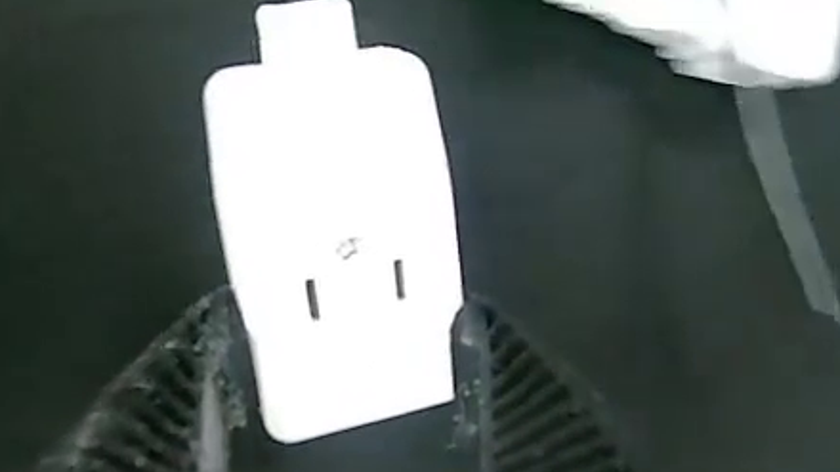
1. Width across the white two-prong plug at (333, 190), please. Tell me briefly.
Something like 3.3 cm.
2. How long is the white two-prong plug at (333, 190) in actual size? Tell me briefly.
6.2 cm end to end.
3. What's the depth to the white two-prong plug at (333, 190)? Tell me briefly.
The white two-prong plug at (333, 190) sits about 12.2 cm away.
